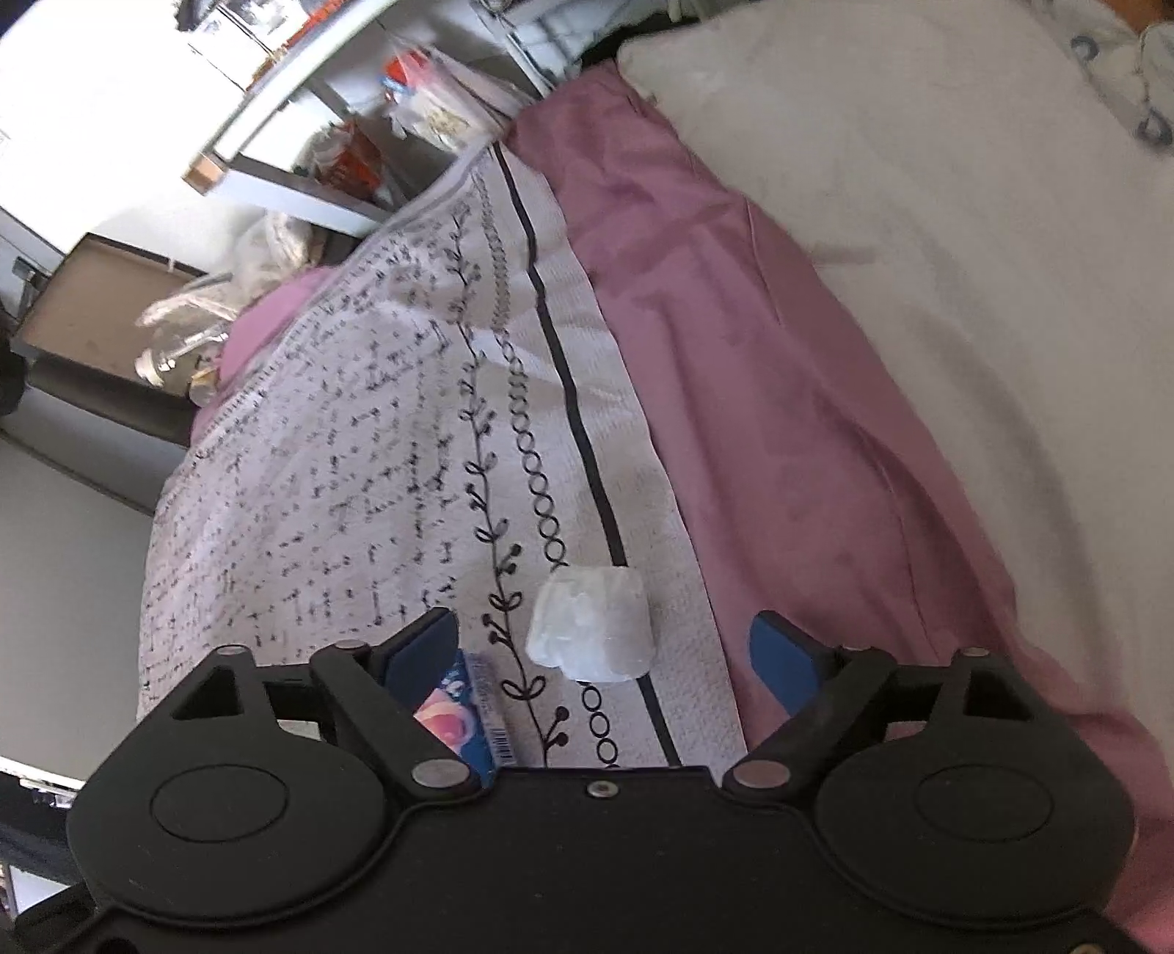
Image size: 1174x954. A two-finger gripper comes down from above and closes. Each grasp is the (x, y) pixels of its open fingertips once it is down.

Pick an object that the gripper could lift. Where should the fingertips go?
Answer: [[577, 707], [624, 542]]

